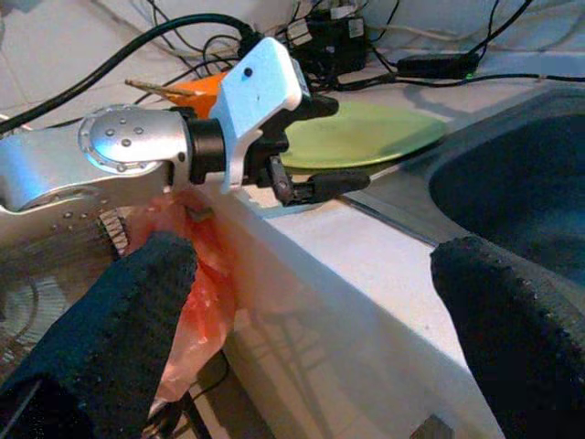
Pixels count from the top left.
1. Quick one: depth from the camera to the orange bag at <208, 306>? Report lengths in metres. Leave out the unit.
0.518
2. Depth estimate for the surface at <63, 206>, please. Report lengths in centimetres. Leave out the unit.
20.6
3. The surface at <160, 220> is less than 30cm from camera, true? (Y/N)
N
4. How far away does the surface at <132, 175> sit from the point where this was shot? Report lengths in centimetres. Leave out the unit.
22.0
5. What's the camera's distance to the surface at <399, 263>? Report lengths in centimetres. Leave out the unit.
25.0
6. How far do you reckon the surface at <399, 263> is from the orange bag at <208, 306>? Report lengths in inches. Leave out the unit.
13.5
